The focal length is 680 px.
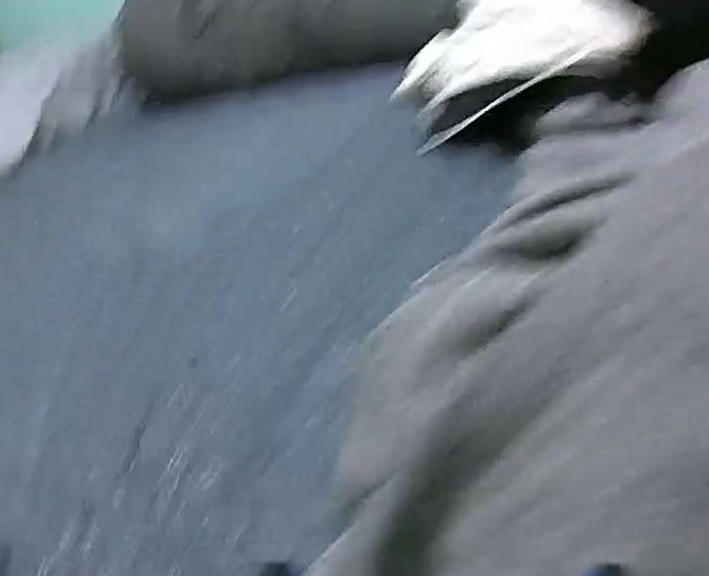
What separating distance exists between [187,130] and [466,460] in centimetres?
86.3

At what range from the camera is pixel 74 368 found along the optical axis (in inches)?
17.20

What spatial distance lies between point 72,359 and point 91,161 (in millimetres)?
627

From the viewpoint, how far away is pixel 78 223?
729mm

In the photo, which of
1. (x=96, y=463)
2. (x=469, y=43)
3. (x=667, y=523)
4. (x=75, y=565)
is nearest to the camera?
(x=667, y=523)

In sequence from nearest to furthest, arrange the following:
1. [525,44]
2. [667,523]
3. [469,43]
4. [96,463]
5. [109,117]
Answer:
1. [667,523]
2. [96,463]
3. [525,44]
4. [469,43]
5. [109,117]

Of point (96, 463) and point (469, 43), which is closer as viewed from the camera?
point (96, 463)

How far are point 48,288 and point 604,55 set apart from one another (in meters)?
0.51

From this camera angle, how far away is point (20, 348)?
49.2cm

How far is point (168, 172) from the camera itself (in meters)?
0.78

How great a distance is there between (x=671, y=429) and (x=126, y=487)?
0.26 metres

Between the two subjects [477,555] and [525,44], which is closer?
[477,555]

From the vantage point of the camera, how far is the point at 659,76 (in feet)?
1.46

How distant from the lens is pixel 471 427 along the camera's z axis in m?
0.18

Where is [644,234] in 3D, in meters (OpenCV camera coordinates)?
(0.090, -0.019, 0.198)

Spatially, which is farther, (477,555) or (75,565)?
(75,565)

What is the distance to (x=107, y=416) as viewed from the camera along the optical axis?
1.230 feet

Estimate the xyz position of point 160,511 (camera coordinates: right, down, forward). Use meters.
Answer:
(-0.094, 0.102, 0.296)

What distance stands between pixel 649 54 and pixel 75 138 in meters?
1.07

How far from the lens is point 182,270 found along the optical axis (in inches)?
20.36

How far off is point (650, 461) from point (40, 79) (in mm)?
1454

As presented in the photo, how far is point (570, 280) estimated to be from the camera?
0.20 meters

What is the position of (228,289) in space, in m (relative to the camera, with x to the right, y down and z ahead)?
(-0.087, -0.001, 0.465)
